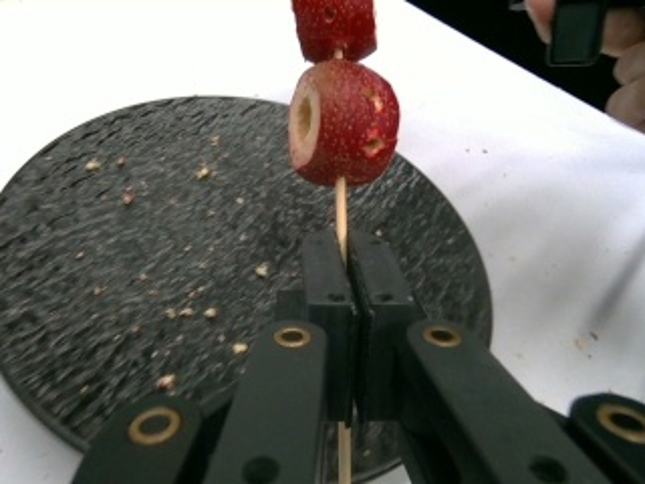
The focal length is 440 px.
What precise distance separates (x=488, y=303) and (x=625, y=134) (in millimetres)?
324

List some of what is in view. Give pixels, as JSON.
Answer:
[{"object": "skewer", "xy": [339, 214]}]

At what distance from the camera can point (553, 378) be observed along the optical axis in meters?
0.201

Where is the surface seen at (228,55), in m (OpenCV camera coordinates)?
(-0.073, -0.145, 0.334)

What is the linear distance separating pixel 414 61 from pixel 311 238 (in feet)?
1.183

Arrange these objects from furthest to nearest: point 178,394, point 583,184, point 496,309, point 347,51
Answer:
point 583,184 > point 496,309 > point 178,394 > point 347,51

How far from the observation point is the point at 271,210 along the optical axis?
215 mm

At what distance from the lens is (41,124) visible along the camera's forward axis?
0.228 m

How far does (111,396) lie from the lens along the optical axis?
129 mm

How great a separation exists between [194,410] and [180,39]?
13.40 inches

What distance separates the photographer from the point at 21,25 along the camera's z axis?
0.290 metres

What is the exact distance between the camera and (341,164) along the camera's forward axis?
95 millimetres

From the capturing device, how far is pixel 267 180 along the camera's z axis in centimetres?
22.8

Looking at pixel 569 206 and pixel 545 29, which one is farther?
pixel 569 206

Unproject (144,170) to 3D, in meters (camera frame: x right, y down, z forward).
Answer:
(-0.087, -0.035, 0.206)

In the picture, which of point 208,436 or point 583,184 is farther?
point 583,184

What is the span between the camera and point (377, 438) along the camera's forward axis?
0.137 m

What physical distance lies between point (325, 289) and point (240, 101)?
19.7cm
